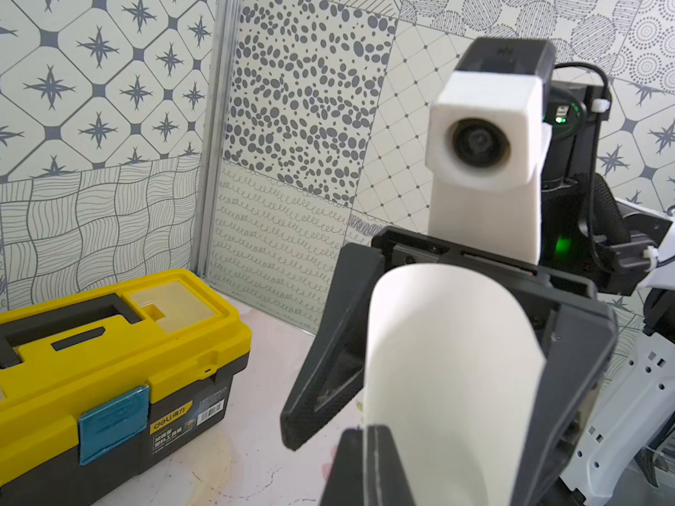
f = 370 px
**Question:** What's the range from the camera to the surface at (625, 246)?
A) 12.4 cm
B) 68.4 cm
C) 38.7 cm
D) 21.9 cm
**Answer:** D

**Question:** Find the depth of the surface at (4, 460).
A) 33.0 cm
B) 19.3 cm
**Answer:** A

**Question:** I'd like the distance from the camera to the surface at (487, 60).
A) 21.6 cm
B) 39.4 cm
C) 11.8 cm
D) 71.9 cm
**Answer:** C

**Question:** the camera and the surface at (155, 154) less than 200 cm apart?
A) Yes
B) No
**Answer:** A

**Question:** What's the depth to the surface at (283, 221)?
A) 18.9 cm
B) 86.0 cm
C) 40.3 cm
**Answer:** B

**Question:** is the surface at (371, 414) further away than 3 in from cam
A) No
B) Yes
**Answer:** B

